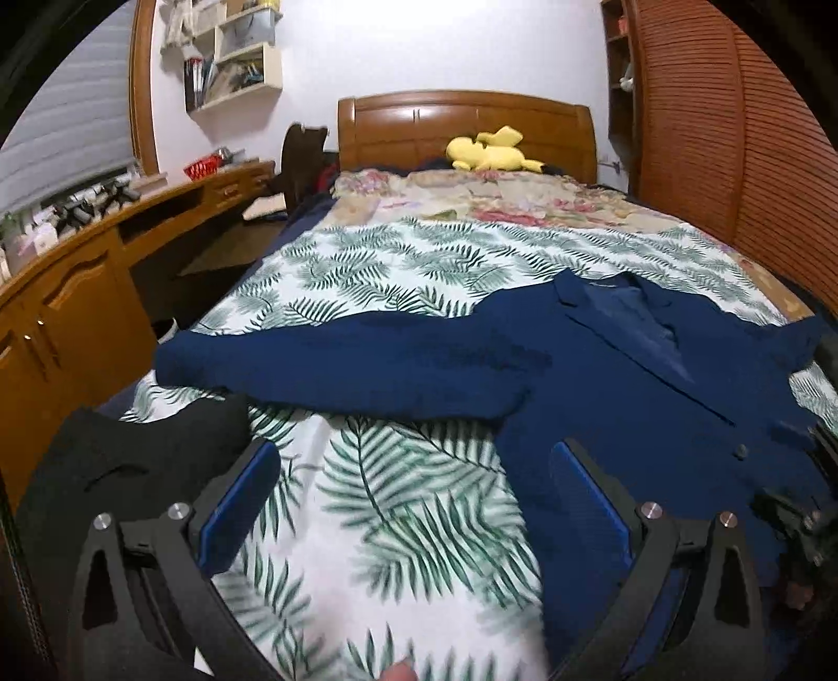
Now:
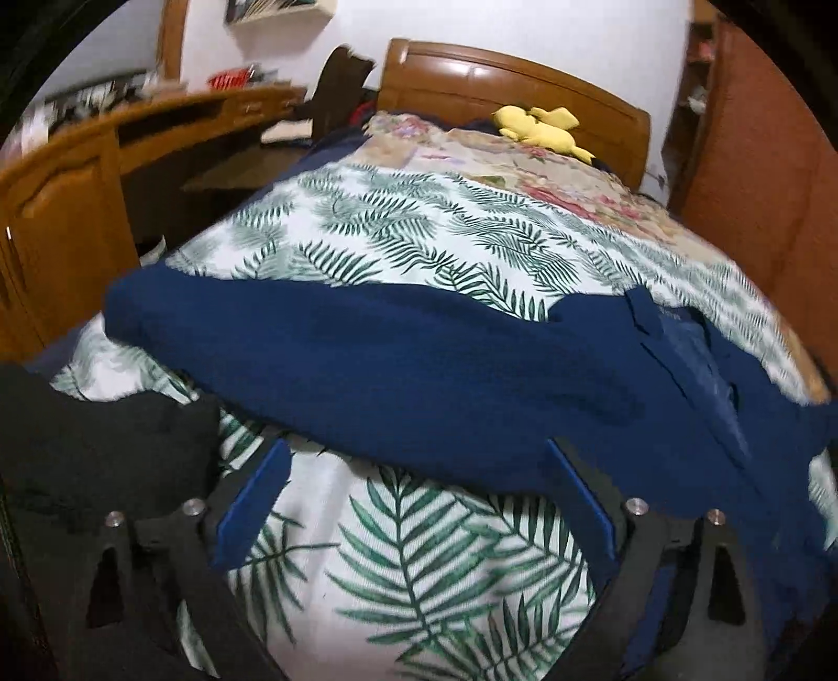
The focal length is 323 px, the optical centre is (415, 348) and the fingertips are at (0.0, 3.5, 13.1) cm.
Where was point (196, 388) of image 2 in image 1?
[229, 393]
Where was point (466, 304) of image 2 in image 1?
[403, 318]
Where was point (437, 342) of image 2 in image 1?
[379, 343]
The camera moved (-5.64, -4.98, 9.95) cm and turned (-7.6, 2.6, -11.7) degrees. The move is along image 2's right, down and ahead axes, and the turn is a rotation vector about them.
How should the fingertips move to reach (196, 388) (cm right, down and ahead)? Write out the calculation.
Same point in image 1: (229, 393)
Lens distortion: large, but it has little effect on this depth
Without the rotation = (229, 393) rotated by (7.6, -2.6, 11.7) degrees = (208, 310)
Shift in y = 310 - 388 = -78 px
Pixels from centre = 310 - 348 = -38 px
Depth = (focal length × move down - pixels from centre × move ahead) / shift = (323 × (-4.98) - (-38) × 9.95) / (-78) = (-1608.54 - (-378.1)) / (-78) = -1230.44 / (-78) = 15.8 cm
Right of the camera ≈ -13.0 cm
Down from the camera ≈ 2.4 cm
Offset = (right, down, depth) - fingertips = (-13.0, 2.4, 15.8) - (0.0, 3.5, 13.1) = (-13.0, -1.1, 2.7) cm
Between the fingers? no
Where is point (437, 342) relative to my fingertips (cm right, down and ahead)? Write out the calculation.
Same point in image 1: (379, 343)
Lens distortion: small
Without the rotation = (379, 343) rotated by (7.6, -2.6, 11.7) degrees = (370, 291)
Shift in x = 370 - 437 = -67 px
Pixels from centre = 370 - 415 = -45 px
Depth = (focal length × move right - pixels from centre × move ahead) / shift = (323 × (-5.64) - (-45) × 9.95) / (-67) = (-1821.72 - (-447.75)) / (-67) = -1373.97 / (-67) = 20.5 cm
Right of the camera = (x - centre x) × depth / focal length = (437 - 415) × 20.5 / 323 = 1.4 cm
Down from the camera = (y - centre y) × depth / focal length = (342 - 348) × 20.5 / 323 = -0.4 cm
Offset = (right, down, depth) - fingertips = (1.4, -0.4, 20.5) - (0.0, 3.5, 13.1) = (1.4, -3.9, 7.4) cm
Between the fingers? no
